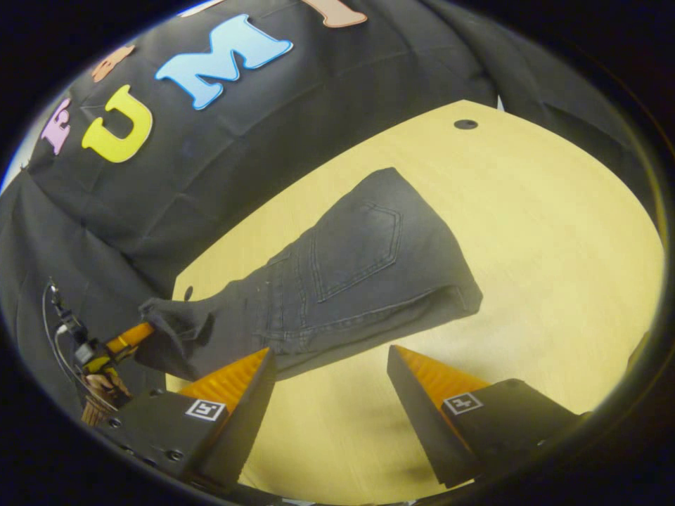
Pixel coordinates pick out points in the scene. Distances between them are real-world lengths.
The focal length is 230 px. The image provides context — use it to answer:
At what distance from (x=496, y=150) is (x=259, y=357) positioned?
18.30 inches

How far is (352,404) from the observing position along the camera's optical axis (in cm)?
20.1

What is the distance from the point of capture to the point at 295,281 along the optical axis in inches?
11.35

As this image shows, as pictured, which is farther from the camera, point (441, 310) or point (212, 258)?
point (212, 258)

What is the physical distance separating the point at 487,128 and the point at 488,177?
0.19m

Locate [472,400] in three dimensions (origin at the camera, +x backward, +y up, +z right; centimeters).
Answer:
(-6.3, -7.0, 5.8)

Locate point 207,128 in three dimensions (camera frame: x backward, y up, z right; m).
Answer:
(-0.493, 0.429, -0.384)

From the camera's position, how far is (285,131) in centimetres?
56.5

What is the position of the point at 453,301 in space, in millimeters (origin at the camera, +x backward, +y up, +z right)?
(-174, -47, 102)

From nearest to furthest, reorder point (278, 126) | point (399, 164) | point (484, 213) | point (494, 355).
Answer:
point (494, 355)
point (484, 213)
point (399, 164)
point (278, 126)

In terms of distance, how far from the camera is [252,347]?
273mm

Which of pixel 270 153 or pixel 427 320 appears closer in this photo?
pixel 427 320

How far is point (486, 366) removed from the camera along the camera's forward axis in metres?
0.16

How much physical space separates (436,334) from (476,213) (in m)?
0.18

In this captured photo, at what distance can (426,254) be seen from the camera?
0.642 feet

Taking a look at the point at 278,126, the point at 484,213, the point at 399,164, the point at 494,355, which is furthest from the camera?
the point at 278,126

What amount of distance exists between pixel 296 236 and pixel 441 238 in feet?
0.93

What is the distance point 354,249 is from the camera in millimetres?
249

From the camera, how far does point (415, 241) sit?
0.21 m

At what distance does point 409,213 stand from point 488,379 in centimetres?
21.5

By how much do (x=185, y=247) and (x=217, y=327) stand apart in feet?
2.00

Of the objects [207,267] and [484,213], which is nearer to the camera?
[484,213]

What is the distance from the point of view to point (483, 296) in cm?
18.4
